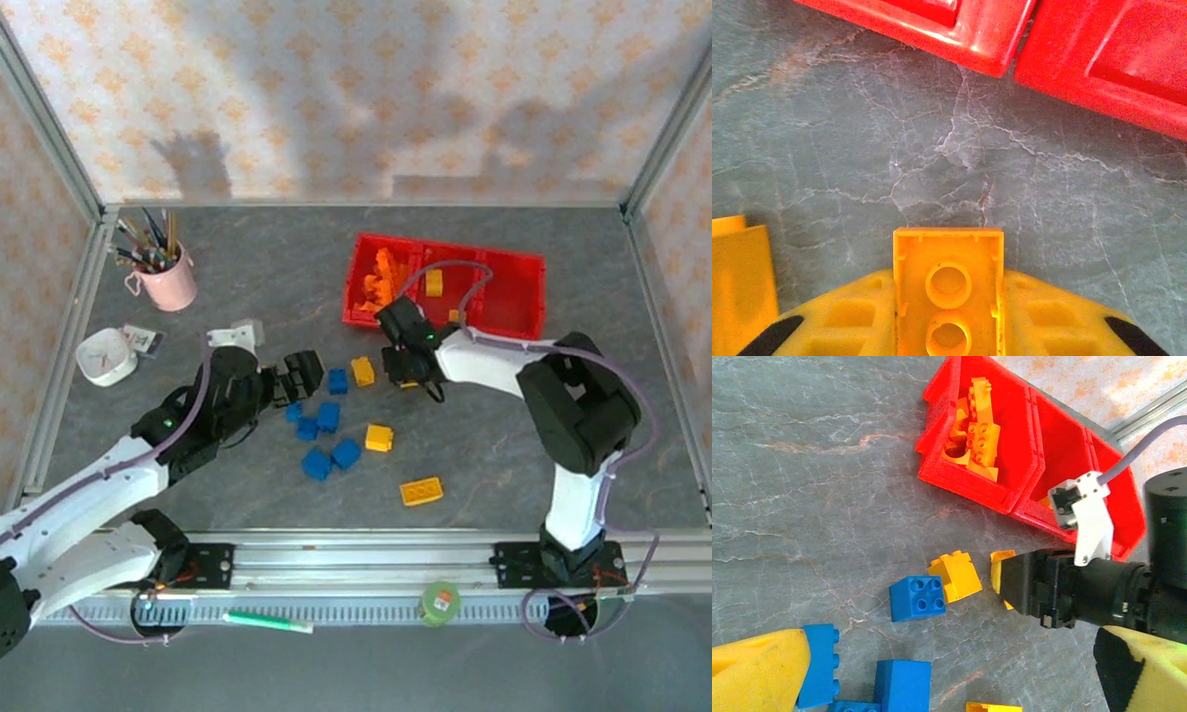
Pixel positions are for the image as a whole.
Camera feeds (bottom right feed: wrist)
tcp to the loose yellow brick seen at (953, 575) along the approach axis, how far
6.1 in.
